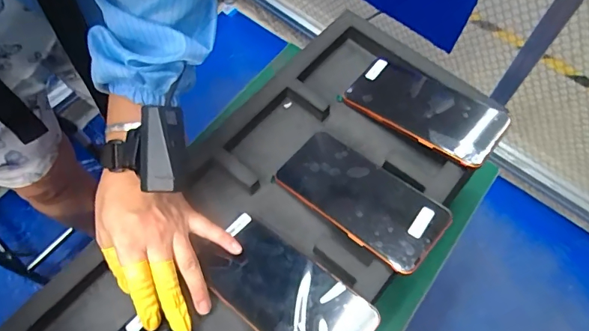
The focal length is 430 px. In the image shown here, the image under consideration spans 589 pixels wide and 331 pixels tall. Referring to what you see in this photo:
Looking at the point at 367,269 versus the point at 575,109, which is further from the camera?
the point at 575,109

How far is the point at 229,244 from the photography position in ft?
1.237

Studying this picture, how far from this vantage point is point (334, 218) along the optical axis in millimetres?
401

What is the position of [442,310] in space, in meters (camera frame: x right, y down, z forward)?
(0.345, 0.338, 0.994)

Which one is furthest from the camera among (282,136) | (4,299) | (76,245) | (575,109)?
(76,245)

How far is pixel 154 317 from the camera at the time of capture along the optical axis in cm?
35.2

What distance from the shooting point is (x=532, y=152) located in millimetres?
1066

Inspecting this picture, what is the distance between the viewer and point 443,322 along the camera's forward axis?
98.6 centimetres

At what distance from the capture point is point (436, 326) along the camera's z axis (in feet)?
3.232

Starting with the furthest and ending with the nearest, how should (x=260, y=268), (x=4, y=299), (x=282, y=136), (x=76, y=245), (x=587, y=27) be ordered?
1. (x=76, y=245)
2. (x=4, y=299)
3. (x=587, y=27)
4. (x=282, y=136)
5. (x=260, y=268)

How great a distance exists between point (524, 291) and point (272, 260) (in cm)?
85.4

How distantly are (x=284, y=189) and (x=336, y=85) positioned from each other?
141mm

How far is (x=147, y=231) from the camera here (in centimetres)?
34.9

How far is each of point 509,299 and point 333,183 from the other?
784mm

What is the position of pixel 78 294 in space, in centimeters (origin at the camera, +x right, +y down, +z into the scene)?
(-19.4, 11.6, 38.4)

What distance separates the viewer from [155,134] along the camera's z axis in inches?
13.22

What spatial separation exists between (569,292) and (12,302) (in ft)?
4.323

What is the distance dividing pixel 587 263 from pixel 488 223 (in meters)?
0.246

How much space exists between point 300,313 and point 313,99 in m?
0.220

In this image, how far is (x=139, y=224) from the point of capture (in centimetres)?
34.8

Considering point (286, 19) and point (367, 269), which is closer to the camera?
point (367, 269)

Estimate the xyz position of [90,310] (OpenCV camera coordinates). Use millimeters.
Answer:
(-183, 130, 382)
